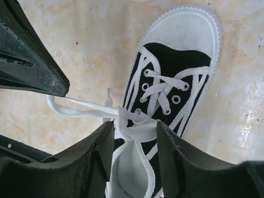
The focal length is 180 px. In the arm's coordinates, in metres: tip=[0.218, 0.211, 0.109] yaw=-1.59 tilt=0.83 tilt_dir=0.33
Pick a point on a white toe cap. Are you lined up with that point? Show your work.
White toe cap: at (184, 29)
Where the gripper would land if lowered straight down: (141, 120)
Error right in the picture: about 0.033 m
Error up in the picture: about 0.088 m
Picture right, in the arm's axes = (cos(yaw), sin(yaw)) = (cos(-1.59), sin(-1.59)) = (-0.019, -1.000)
Picture up, in the arm's axes = (-sin(yaw), cos(yaw)) = (1.000, -0.019)
Move = error right * picture right + error up * picture up = 0.033 * (-0.019, -1.000) + 0.088 * (1.000, -0.019) = (0.087, -0.035) m
Target = tip + move = (0.218, 0.211) + (0.087, -0.035) = (0.305, 0.176) m
Distance to move = sqrt(0.087^2 + (-0.035)^2) = 0.094 m
Lined up (within 0.02 m)? 0.094 >= 0.02, so no
